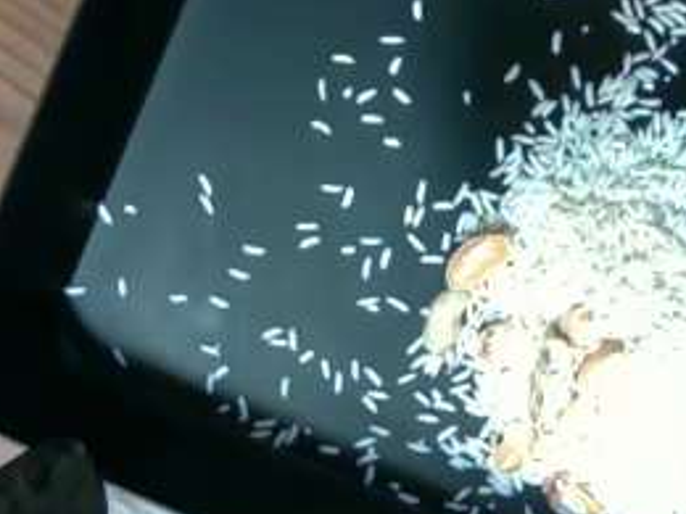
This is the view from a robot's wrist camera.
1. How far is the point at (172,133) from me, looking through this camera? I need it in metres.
0.254 m, roughly.
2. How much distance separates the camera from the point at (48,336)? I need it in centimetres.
About 26.3 cm from the camera.
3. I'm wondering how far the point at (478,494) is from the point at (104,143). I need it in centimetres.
approx 14.9 cm
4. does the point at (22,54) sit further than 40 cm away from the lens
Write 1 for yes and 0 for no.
0
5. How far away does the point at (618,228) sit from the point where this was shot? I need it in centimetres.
It's 23.8 cm away.
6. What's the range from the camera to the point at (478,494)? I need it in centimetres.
Approximately 25.5 cm.
